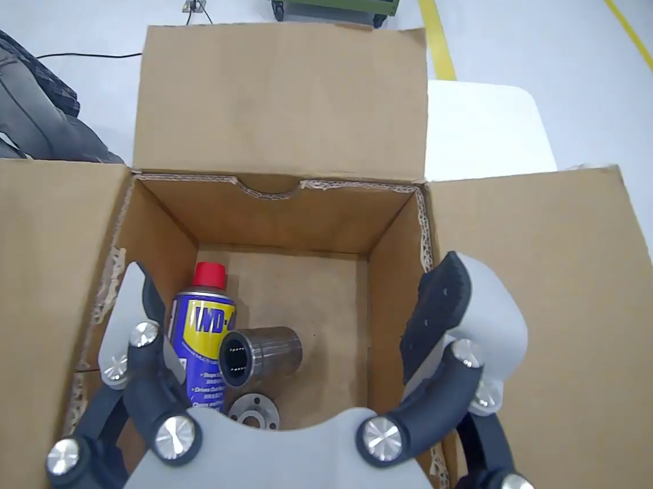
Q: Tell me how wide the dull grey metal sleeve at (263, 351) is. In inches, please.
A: 1.8 in
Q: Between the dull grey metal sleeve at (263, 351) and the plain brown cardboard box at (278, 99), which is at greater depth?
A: the dull grey metal sleeve
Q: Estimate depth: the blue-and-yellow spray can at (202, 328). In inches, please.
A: 10.0 in
